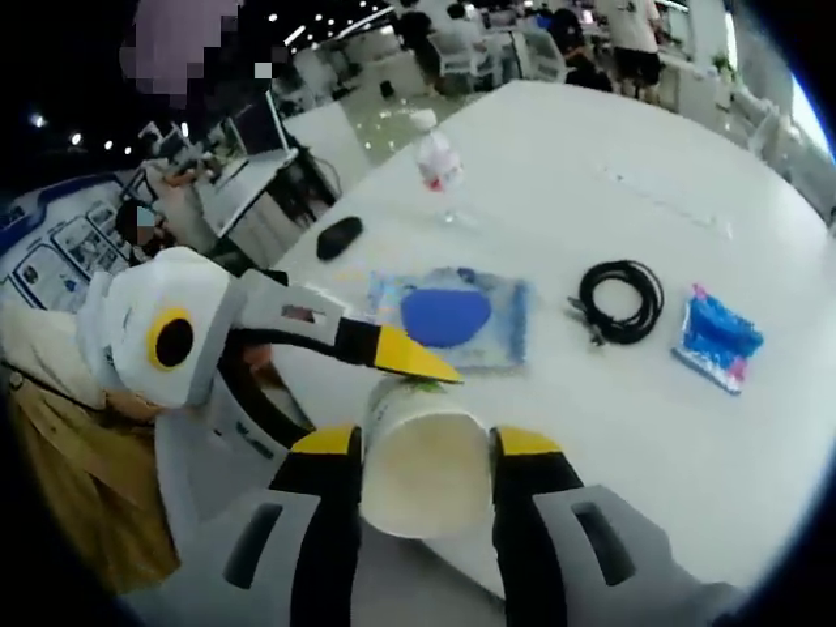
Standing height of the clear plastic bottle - 166 millimeters.
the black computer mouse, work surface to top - 29 millimeters.
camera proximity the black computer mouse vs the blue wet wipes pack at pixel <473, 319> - The blue wet wipes pack.
